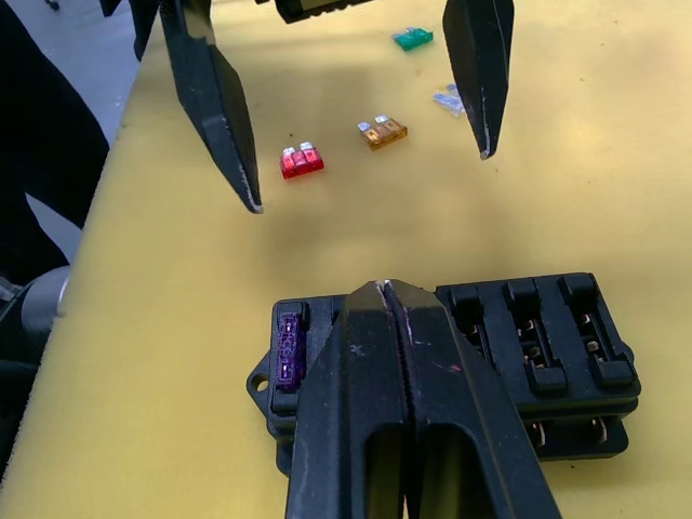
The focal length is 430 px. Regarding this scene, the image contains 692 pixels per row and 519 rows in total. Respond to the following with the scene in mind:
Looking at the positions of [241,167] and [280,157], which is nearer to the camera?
[241,167]

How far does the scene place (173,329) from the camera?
0.485 ft

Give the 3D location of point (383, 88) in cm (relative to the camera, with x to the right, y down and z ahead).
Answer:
(2.0, -8.9, 21.7)

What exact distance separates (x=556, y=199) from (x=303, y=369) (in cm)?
12.0

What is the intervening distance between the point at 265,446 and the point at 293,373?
33 millimetres

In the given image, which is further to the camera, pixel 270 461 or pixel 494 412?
pixel 270 461

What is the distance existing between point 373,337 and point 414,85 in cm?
18.0

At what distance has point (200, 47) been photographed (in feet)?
0.40

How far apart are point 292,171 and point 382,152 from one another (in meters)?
0.04

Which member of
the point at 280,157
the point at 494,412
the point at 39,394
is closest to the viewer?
the point at 494,412

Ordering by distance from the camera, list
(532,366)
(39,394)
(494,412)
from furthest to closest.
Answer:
(39,394) → (532,366) → (494,412)

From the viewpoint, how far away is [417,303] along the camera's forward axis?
0.268 feet

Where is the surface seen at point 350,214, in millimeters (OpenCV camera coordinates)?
(2, -18, 170)

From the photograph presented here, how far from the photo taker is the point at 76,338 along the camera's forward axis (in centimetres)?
15.3

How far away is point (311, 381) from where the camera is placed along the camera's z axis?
0.217 feet

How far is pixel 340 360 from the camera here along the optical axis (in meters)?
0.07

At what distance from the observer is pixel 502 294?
4.48 inches

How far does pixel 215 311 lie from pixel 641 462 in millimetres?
136

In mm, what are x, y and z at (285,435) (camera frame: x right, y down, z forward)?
(-15, 44, 104)

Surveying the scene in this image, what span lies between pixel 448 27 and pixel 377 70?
91 millimetres

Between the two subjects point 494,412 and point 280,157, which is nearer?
point 494,412

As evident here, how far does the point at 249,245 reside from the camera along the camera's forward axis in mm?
166

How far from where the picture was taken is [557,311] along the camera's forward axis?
0.11 m
